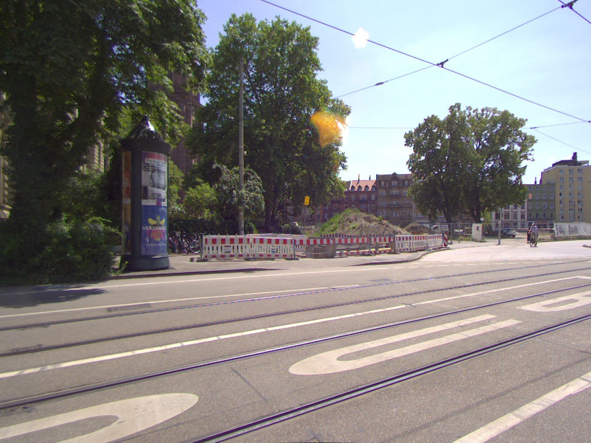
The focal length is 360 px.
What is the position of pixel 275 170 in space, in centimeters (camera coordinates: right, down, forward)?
(-156, -399, 2954)

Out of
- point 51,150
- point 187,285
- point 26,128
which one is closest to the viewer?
point 187,285

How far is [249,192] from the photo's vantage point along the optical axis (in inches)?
908

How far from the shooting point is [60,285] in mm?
9722

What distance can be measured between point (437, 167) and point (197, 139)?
3963 centimetres

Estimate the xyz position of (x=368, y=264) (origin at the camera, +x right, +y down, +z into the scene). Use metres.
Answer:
(2.95, 1.66, 14.54)

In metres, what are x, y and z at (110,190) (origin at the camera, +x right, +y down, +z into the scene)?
(-10.34, -1.65, 21.18)

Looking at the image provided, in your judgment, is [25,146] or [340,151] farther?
[340,151]

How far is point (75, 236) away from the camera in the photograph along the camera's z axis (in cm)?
1147

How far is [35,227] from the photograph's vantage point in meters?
11.4

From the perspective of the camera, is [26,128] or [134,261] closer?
[26,128]

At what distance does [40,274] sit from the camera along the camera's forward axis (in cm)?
1070

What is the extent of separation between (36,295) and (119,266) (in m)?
3.43

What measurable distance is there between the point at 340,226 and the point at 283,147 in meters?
15.6

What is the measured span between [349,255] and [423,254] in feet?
14.3

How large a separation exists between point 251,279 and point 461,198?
171ft

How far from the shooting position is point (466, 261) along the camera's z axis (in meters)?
14.8

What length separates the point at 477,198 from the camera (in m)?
62.9

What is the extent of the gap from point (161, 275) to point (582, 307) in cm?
1097

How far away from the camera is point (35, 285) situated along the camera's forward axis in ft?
31.9

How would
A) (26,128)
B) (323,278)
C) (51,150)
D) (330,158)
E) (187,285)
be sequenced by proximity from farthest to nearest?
(330,158)
(51,150)
(26,128)
(323,278)
(187,285)

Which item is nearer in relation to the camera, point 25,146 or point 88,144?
point 25,146

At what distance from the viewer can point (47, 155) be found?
467 inches
